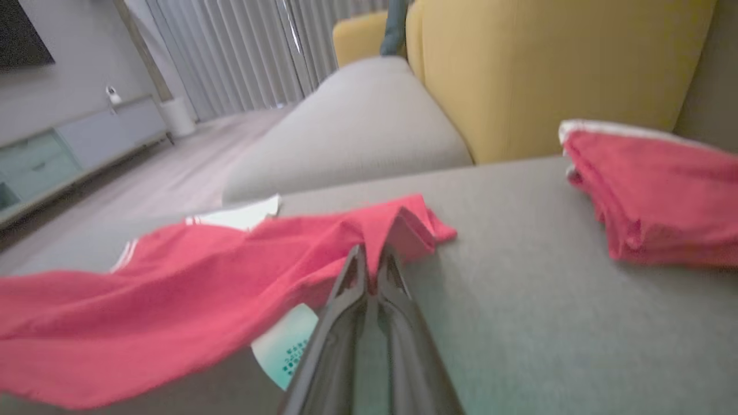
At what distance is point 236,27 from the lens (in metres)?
3.136

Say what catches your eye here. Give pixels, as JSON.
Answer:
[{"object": "white care label", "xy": [285, 352]}]

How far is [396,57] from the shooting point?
2.123 meters

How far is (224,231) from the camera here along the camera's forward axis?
289 mm

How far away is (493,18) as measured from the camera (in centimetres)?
42.1

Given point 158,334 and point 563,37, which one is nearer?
point 158,334

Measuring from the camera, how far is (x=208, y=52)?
3284mm

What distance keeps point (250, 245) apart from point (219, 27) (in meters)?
4.055

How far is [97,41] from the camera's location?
2.394m

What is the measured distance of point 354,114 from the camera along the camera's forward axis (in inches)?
30.29

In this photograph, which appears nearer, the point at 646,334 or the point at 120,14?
the point at 646,334

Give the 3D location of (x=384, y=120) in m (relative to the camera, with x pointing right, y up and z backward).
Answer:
(0.036, 0.268, -0.690)

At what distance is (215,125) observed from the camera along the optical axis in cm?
329.2

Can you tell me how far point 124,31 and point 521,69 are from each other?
12.806 feet

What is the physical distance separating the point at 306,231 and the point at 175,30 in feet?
14.099

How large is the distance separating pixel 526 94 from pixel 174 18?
4.221 m

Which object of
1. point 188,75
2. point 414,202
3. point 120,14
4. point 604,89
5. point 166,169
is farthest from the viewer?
point 188,75

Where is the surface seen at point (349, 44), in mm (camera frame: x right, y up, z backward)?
(-176, 1614, -2432)
